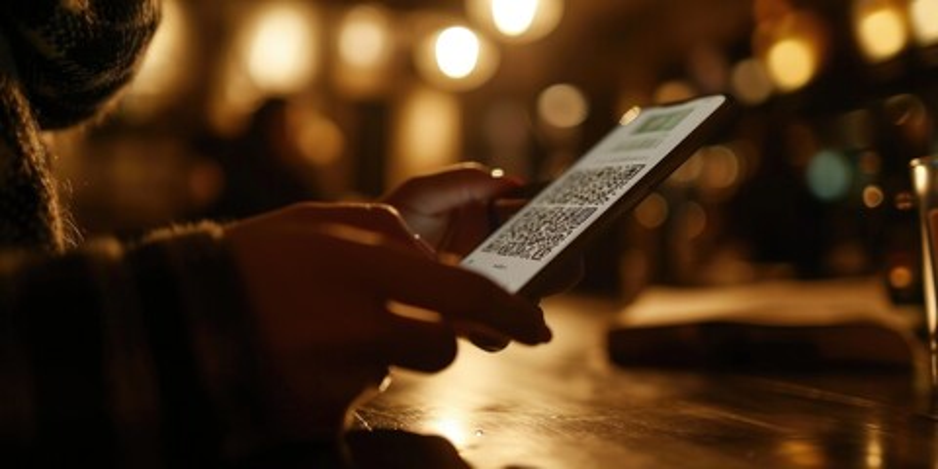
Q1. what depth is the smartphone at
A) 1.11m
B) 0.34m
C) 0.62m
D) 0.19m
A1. C

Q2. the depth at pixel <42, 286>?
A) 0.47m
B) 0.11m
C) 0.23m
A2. A

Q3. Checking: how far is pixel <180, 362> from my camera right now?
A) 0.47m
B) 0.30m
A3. A

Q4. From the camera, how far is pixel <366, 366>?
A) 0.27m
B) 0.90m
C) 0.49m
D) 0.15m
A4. C

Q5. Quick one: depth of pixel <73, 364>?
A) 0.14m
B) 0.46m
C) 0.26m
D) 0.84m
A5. B

